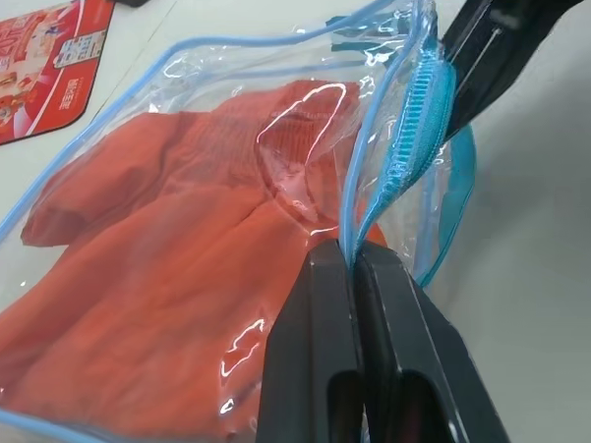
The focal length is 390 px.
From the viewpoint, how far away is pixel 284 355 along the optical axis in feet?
0.20

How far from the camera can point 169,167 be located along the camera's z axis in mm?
189

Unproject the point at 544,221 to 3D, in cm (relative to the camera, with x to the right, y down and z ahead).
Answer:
(12.1, 0.0, 18.6)

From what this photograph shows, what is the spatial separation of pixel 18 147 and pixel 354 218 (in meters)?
0.34

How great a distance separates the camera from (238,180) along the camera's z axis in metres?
0.17

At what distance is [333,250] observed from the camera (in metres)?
0.08

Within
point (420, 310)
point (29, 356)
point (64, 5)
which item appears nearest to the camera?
point (420, 310)

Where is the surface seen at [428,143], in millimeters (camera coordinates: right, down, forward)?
(34, -20, 99)

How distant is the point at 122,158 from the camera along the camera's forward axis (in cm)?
19.0

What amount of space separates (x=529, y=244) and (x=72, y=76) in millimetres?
401

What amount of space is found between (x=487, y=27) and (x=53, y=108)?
1.148 ft

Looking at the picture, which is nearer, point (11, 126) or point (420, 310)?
point (420, 310)

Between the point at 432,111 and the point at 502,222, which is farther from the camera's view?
the point at 502,222

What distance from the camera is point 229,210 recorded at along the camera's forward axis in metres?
0.16

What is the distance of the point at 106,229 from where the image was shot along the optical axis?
178 millimetres

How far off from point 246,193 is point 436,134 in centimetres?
8.4

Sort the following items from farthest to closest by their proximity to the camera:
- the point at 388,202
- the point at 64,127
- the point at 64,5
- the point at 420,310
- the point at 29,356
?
the point at 64,5, the point at 64,127, the point at 29,356, the point at 388,202, the point at 420,310

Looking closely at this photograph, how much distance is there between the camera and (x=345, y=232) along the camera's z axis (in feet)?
0.28

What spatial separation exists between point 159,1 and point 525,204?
1.410 feet

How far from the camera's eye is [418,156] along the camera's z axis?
0.10 meters

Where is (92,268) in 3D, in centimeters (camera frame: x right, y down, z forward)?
(-8.6, 2.0, 16.6)

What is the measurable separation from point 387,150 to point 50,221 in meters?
0.17

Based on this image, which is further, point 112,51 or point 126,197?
point 112,51
